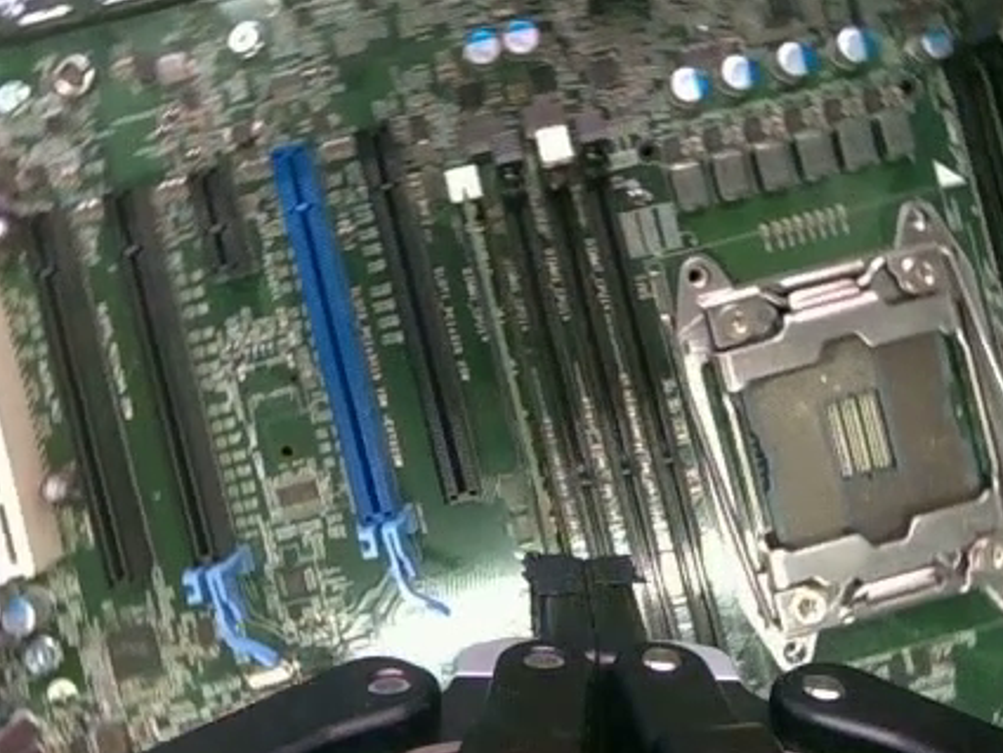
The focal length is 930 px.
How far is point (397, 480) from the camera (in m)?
0.225
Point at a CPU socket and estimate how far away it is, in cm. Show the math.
Location: (876, 473)
Endpoints: (828, 267), (908, 602)
Span in pixels = √((908 − 828)² + (602 − 267)²) = 344 px
Actual span ≈ 8.3 cm
Depth = focal length × actual span ÷ span in pixels = 930 × 8.3 ÷ 344 = 22.4 cm
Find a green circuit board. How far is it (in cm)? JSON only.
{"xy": [315, 60], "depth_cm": 22.7}
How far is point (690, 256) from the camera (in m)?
0.227
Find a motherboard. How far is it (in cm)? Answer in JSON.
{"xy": [704, 230], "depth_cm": 22.7}
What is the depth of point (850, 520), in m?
0.223
